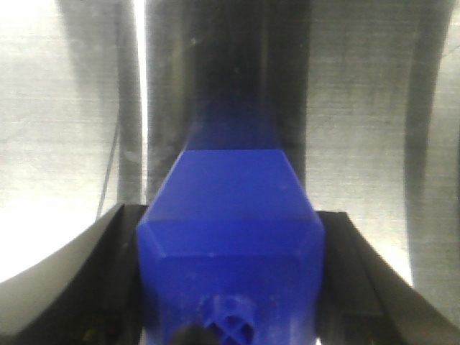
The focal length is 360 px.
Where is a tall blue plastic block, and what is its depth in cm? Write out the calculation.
Position in the image: (231, 231)
Endpoints: (139, 247), (323, 247)
Size in the image = 323 - 139 = 184 px
Physical size ≈ 4.2 cm
Distance = focal length · physical size / size in the image = 360 · 4.2 / 184 = 8.2 cm
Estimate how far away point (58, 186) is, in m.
0.156
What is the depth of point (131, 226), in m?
0.098
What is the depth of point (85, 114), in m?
0.144
